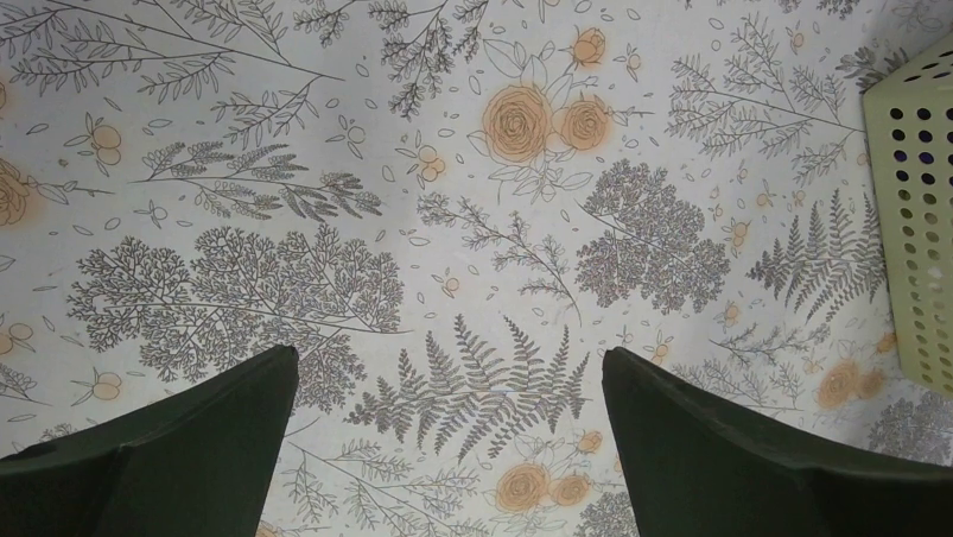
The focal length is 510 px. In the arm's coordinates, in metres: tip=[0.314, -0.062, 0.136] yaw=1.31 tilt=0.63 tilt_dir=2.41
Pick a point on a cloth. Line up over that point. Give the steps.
Cloth: at (446, 190)
Spot straight below the gripper: (374, 253)
Offset right in the picture ≈ 0.039 m
Offset up in the picture ≈ 0.031 m
Picture right, in the arm's axes = (cos(yaw), sin(yaw)) = (cos(1.31), sin(1.31)) = (0.258, 0.966)
Picture up, in the arm's axes = (-sin(yaw), cos(yaw)) = (-0.966, 0.258)
Move = offset right * picture right + offset up * picture up = 0.039 * (0.258, 0.966) + 0.031 * (-0.966, 0.258) = (-0.020, 0.046) m
Goal = tip + move = (0.314, -0.062) + (-0.020, 0.046) = (0.294, -0.016) m
Length of the move = sqrt((-0.020)^2 + 0.046^2) = 0.050 m
Lined up before the move (within 0.02 m)? 0.050 >= 0.02, so no
